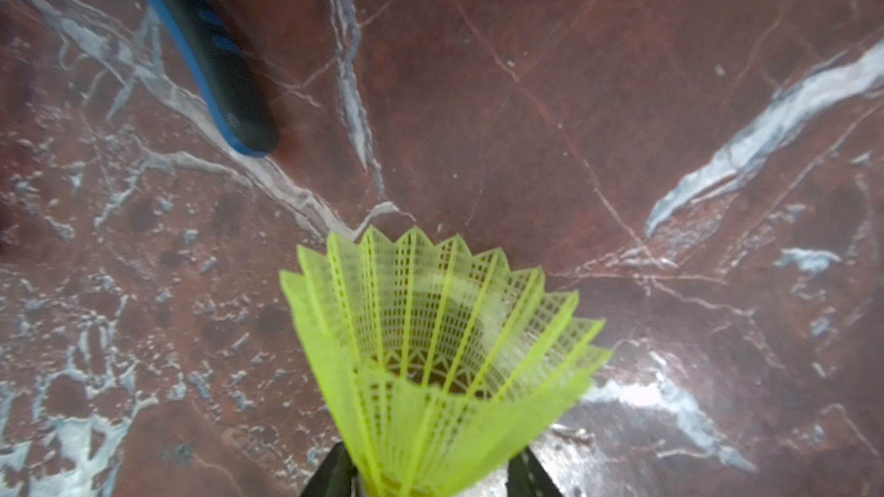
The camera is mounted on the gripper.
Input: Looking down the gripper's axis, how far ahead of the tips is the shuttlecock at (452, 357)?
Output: Roughly 0.020 metres
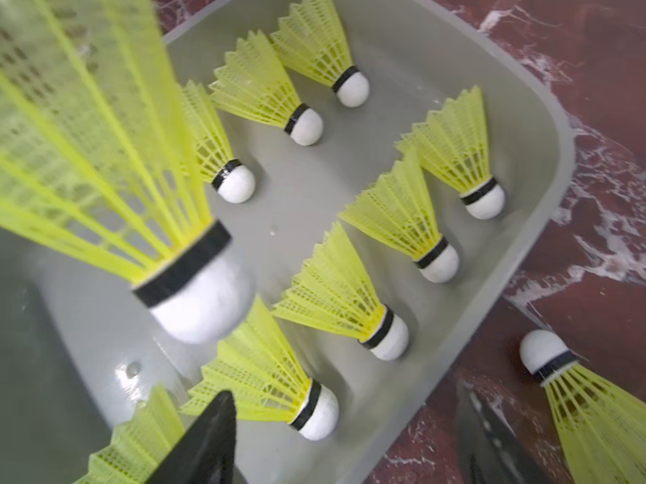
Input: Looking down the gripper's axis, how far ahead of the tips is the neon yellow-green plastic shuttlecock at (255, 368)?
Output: Roughly 0.065 metres
